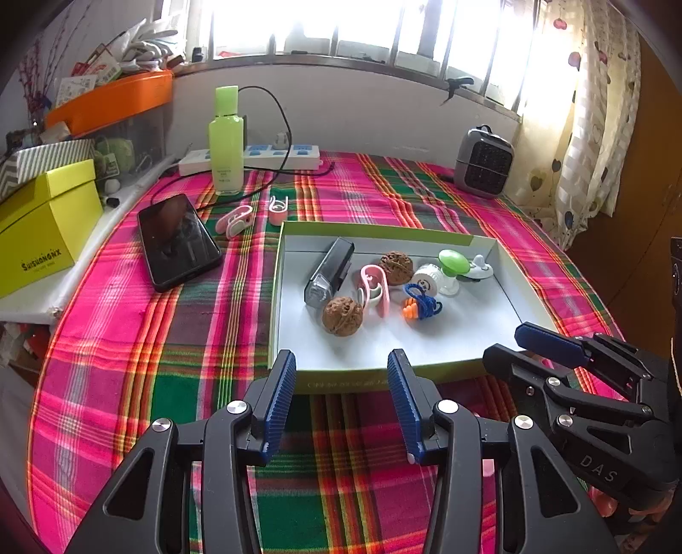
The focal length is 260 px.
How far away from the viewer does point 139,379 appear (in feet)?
0.467

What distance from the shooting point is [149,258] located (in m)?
0.212

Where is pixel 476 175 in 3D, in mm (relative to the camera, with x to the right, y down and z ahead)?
(261, -220, 423)

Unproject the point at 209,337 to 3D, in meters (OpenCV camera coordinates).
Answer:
(-0.100, 0.036, 0.179)

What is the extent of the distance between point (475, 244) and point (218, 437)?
0.967 feet

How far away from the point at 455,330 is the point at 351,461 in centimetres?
13.8

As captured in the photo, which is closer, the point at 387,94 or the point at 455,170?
the point at 455,170

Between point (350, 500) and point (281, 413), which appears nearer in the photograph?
point (281, 413)

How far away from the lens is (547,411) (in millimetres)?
78

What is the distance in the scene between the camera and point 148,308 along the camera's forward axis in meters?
0.184

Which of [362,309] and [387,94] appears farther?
[387,94]

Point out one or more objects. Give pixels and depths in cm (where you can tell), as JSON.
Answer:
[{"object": "pink clip", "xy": [375, 291], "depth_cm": 21.4}, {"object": "grey heater", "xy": [484, 164], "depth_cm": 40.6}, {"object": "black phone", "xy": [177, 243], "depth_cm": 23.0}, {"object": "yellow box", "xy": [43, 226]}, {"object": "green bottle", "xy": [226, 141], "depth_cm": 27.5}, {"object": "power strip", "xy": [256, 158], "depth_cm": 38.3}]

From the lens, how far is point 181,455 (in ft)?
0.197

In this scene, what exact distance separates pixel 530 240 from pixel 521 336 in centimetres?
32.1

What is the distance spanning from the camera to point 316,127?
52.7 centimetres

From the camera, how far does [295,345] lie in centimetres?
18.2

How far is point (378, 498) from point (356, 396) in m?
0.071

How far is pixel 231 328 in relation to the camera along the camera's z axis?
0.614 feet
